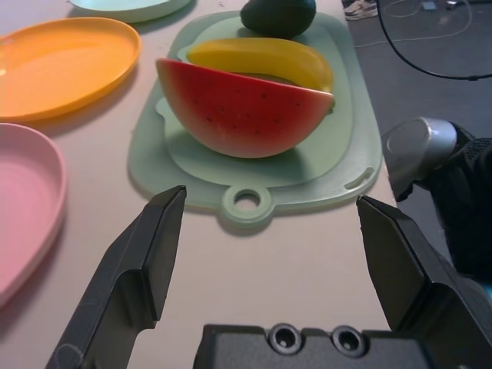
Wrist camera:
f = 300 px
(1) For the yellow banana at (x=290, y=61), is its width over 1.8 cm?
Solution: Yes
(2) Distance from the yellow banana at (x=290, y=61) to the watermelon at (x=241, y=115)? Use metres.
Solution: Approximately 0.125 m
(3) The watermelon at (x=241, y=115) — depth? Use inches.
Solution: Approximately 8.4 in
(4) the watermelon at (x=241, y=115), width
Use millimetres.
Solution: Approximately 59 mm
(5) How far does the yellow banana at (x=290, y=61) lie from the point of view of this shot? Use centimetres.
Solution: Approximately 30.1 cm
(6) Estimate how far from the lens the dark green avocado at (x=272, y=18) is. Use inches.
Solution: Approximately 13.5 in
